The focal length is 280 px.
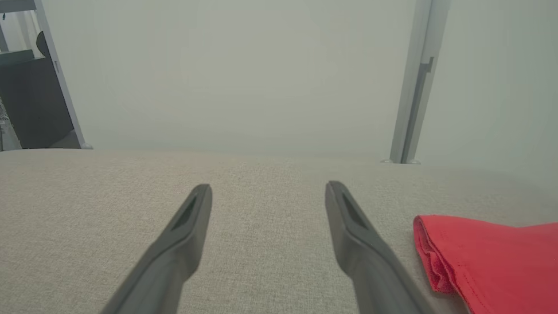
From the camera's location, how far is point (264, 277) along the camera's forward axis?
24.5cm

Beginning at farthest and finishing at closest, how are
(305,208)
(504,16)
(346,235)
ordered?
(504,16) → (305,208) → (346,235)

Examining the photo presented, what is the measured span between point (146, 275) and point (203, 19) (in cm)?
75.0

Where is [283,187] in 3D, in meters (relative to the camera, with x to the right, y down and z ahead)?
(0.005, 0.041, 0.384)

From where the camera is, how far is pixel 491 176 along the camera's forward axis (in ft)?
1.452

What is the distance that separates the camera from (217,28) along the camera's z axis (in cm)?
70.7

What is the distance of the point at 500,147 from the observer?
72.9 cm

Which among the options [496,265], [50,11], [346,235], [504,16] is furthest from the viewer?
[50,11]

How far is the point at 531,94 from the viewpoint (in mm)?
667

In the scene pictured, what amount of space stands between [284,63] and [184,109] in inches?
12.34

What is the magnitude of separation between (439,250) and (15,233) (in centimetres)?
43.1

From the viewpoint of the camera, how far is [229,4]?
680 mm

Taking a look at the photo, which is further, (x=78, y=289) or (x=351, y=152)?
(x=351, y=152)

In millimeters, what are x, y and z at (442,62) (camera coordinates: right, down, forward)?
(373, -215, 670)

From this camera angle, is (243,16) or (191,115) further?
(191,115)

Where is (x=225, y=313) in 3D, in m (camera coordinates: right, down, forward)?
(-0.041, 0.122, 0.215)

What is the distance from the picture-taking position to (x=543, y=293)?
201 mm

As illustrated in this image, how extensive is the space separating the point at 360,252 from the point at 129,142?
3.136 ft

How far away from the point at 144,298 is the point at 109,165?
1.546 feet

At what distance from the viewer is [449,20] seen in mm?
634

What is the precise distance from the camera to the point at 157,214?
32.4 centimetres

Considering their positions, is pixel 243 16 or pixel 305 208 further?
pixel 243 16

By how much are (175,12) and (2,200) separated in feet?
1.825
